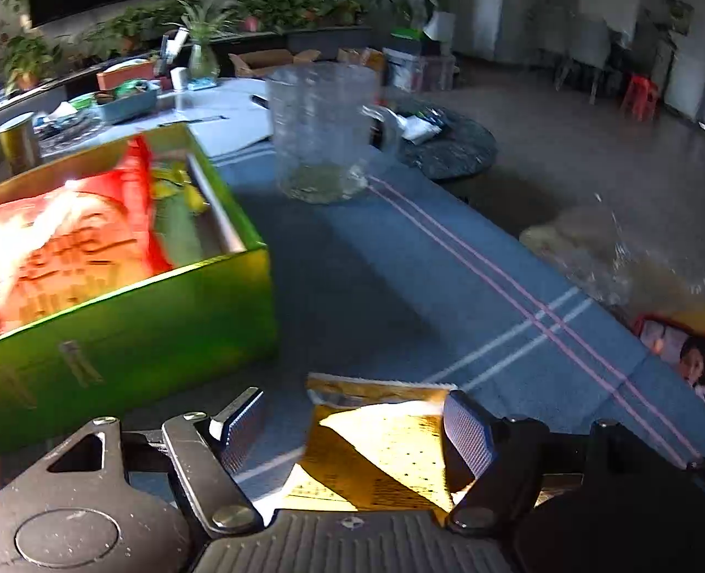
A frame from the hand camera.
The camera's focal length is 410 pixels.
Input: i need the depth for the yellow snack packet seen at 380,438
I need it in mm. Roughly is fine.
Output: The depth is 147mm.
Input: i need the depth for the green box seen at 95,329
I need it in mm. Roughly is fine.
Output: The depth is 128mm.
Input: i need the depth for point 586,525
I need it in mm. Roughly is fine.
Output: The depth is 50mm.
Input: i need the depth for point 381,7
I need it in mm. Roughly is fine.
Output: The depth is 2298mm.
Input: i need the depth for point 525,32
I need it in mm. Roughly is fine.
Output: The depth is 3340mm.
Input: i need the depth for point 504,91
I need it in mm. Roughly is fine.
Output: The depth is 2802mm.
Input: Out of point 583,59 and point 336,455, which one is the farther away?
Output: Point 583,59 sits farther back.
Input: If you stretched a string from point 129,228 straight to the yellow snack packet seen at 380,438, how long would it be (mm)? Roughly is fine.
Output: roughly 128mm
